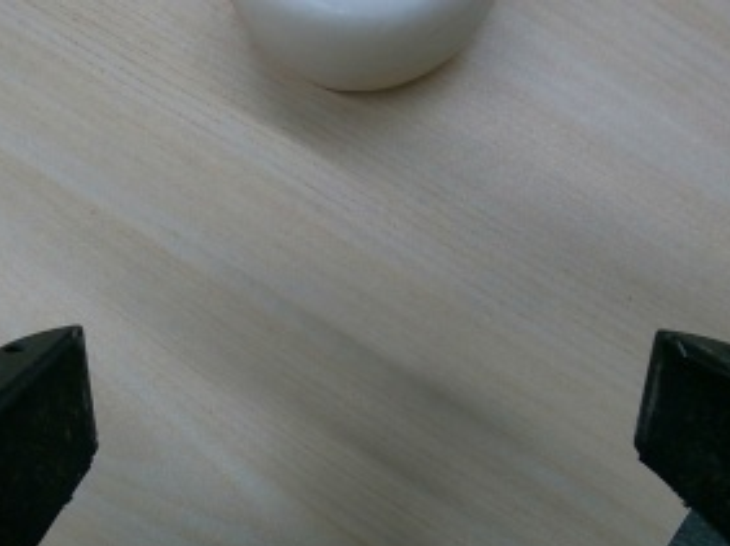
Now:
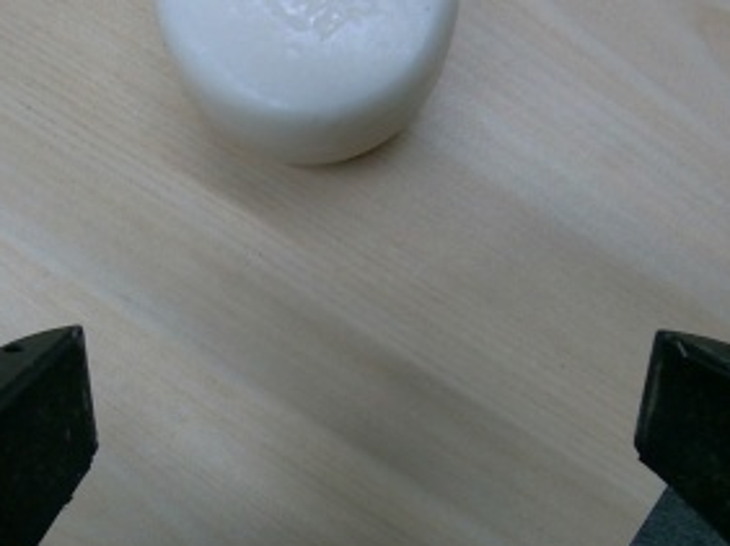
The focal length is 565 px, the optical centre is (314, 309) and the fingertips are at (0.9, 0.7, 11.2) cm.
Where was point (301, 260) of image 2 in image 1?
[354, 192]
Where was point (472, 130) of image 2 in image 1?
[531, 55]
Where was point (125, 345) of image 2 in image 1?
[174, 281]
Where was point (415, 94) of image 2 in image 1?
[478, 4]
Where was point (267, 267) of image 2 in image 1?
[320, 200]
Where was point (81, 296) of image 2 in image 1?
[128, 232]
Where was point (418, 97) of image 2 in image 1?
[480, 9]
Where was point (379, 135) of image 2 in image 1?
[439, 52]
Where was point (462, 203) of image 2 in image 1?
[520, 130]
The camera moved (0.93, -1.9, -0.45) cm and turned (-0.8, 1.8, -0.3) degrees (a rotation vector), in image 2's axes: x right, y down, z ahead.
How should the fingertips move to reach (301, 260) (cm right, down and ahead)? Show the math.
Same point in image 1: (354, 192)
Lens distortion: small
Corrected for the turn = (354, 192) rotated by (0.8, -1.8, 0.3) degrees = (337, 184)
Parallax in y = 184 - 260 = -76 px
Pixels from centre = 184 - 309 = -125 px
Depth = (focal length · move down - pixels from centre · move ahead) / parallax = (565 · (-1.9) - (-125) · (-0.45)) / (-76) = (-1073.5 - 56.25) / (-76) = -1129.75 / (-76) = 14.9 cm
Right of the camera = (x - centre x) · depth / focal length = (301 - 314) · 14.9 / 565 = -0.3 cm
Down from the camera = (y - centre y) · depth / focal length = (260 - 309) · 14.9 / 565 = -1.3 cm
Offset = (right, down, depth) - fingertips = (-0.3, -1.3, 14.9) - (0.9, 0.7, 11.2) = (-1.2, -2.0, 3.7) cm
Is that point where the fingertips would close? no
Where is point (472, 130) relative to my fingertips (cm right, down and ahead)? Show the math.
Same point in image 1: (531, 55)
Lens distortion: small
Corrected for the turn = (531, 55) rotated by (0.8, -1.8, 0.3) degrees = (514, 50)
Parallax in y = 50 - 130 = -80 px
Pixels from centre = 50 - 309 = -259 px
Depth = (focal length · move down - pixels from centre · move ahead) / parallax = (565 · (-1.9) - (-259) · (-0.45)) / (-80) = (-1073.5 - 116.55) / (-80) = -1190.05 / (-80) = 14.9 cm
Right of the camera = (x - centre x) · depth / focal length = (472 - 314) · 14.9 / 565 = 4.2 cm
Down from the camera = (y - centre y) · depth / focal length = (130 - 309) · 14.9 / 565 = -4.7 cm
Offset = (right, down, depth) - fingertips = (4.2, -4.7, 14.9) - (0.9, 0.7, 11.2) = (3.3, -5.4, 3.7) cm
Is that point where the fingertips would close? no
